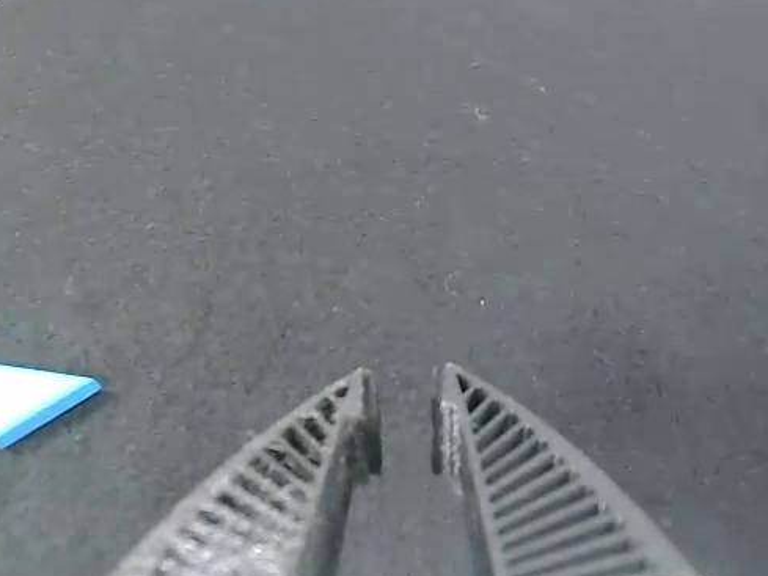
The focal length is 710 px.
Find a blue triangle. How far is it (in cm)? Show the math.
Pixel: (27, 397)
Edges: (20, 440), (30, 367)
Size in pixels = sqrt((30 - 20)^2 + (440 - 367)^2) = 74 px
Physical size: about 2.3 cm
Depth = focal length * physical size / size in pixels = 710 * 2.3 / 74 = 22.1 cm
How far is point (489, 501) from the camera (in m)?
0.098
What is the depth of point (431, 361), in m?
0.221
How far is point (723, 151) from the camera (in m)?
0.255
